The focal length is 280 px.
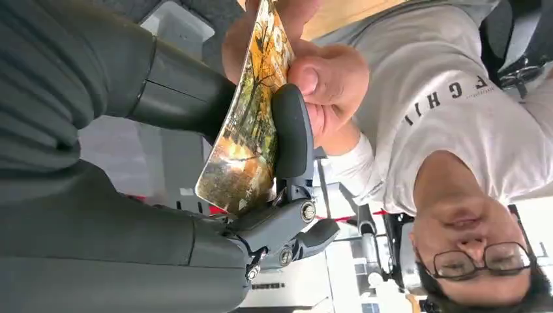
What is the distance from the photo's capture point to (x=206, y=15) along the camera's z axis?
1378 millimetres

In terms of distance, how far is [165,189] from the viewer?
3.468 feet

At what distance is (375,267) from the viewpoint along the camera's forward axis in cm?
149.1

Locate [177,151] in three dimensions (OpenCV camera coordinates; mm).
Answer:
(-411, -29, 1160)

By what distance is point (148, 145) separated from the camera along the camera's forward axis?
1162 mm

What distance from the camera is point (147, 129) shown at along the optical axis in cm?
119.6

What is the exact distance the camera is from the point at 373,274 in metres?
1.497

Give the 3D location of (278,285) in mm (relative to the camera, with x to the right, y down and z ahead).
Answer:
(21, 2289, 5050)

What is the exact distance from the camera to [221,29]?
148.0cm

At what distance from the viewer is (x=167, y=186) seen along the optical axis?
107.0 centimetres

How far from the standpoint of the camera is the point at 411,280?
53.35 inches
